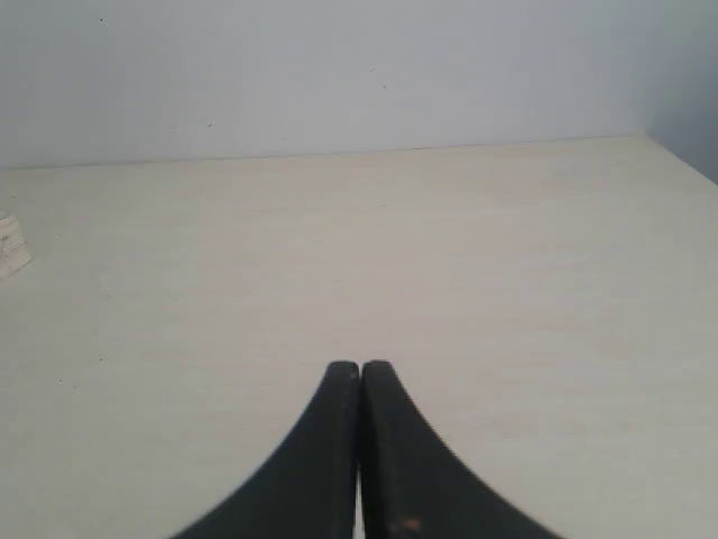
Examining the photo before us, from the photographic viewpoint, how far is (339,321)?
1.336ft

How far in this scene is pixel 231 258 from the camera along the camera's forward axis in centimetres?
48.1

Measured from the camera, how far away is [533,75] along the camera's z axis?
618 mm

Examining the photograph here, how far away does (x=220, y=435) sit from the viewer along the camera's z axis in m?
0.327

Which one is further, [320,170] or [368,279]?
[320,170]

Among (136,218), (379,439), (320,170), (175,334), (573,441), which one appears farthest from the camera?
(320,170)

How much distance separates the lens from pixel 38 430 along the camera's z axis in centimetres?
33.5

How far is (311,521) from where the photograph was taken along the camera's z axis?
0.063 m

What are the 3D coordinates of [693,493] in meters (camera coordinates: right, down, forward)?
(0.173, 0.127, 0.287)

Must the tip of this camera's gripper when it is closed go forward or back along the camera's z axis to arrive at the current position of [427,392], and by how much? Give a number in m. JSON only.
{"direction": "forward", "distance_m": 0.226}

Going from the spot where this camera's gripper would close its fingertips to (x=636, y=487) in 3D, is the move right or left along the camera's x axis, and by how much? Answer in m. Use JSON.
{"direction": "right", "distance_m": 0.146}

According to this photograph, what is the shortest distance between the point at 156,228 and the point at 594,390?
398mm

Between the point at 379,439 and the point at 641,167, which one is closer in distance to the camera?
the point at 379,439

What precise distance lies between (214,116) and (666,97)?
1.699 ft

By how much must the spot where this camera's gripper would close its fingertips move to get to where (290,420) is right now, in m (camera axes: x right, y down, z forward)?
(-0.040, 0.073, 0.214)

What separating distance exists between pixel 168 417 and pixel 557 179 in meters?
0.443

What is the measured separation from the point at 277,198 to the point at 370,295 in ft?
0.630

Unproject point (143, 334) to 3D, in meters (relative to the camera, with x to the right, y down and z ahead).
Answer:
(-0.155, 0.063, 0.403)

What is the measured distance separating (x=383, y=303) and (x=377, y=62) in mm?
304

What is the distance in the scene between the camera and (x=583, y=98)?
0.637 metres

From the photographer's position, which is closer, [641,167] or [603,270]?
[603,270]

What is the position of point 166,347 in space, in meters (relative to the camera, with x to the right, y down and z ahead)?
(-0.134, 0.071, 0.391)

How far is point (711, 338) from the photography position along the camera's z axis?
0.380 m

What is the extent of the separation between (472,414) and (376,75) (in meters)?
0.406

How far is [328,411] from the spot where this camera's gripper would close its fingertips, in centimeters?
2.8

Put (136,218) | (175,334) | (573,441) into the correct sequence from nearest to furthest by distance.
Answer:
(573,441) < (175,334) < (136,218)

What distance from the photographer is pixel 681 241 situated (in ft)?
1.572
